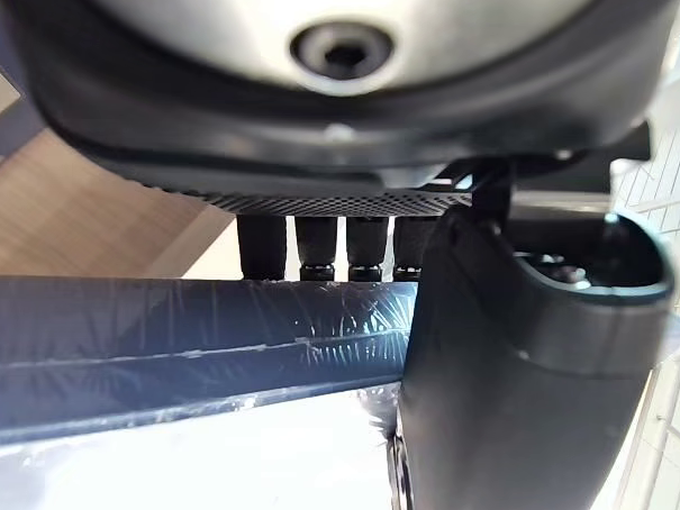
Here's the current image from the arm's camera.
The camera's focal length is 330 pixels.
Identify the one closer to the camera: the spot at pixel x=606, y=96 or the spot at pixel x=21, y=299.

the spot at pixel x=606, y=96

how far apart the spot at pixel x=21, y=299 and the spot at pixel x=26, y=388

2.2 cm

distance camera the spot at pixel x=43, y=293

7.8 cm

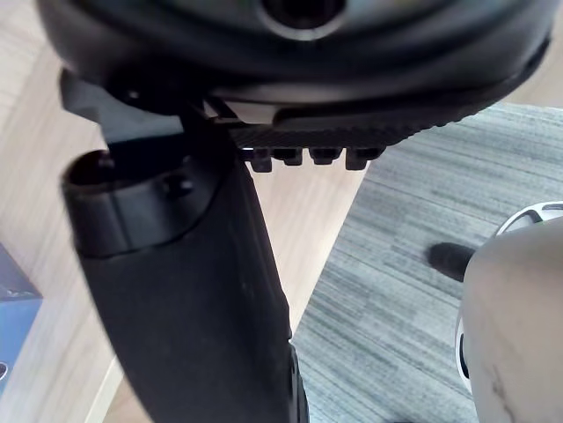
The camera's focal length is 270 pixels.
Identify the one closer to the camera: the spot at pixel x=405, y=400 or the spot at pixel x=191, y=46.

the spot at pixel x=191, y=46

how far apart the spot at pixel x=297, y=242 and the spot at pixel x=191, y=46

58.4 cm

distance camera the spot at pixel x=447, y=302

53.0 cm

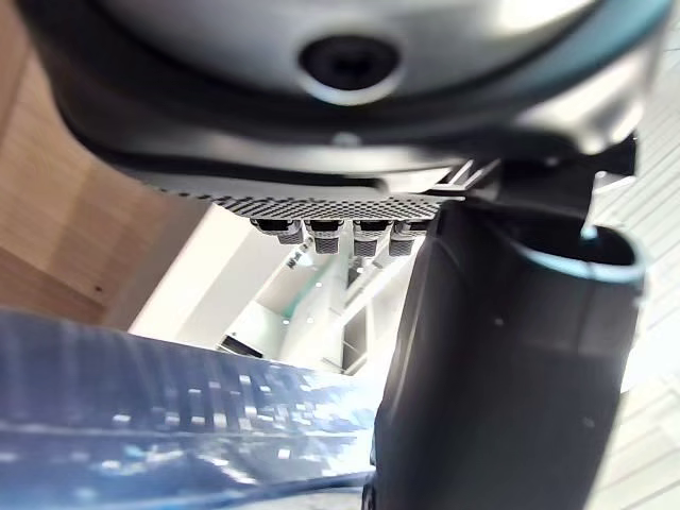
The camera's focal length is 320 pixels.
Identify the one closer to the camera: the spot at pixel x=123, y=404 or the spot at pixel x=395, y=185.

the spot at pixel x=395, y=185

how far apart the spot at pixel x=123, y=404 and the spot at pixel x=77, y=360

1.9 cm

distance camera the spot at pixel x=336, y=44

4.0 cm

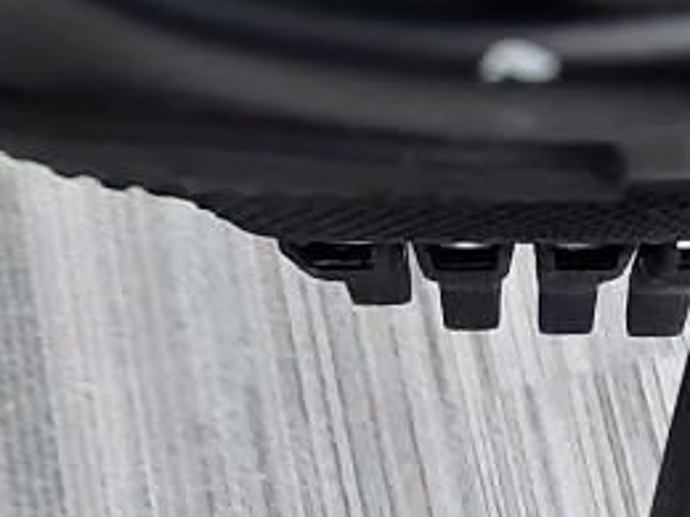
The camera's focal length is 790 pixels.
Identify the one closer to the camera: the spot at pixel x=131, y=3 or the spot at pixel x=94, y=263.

the spot at pixel x=131, y=3

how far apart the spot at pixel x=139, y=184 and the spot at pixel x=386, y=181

2.3 cm

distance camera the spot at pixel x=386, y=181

6.3 cm

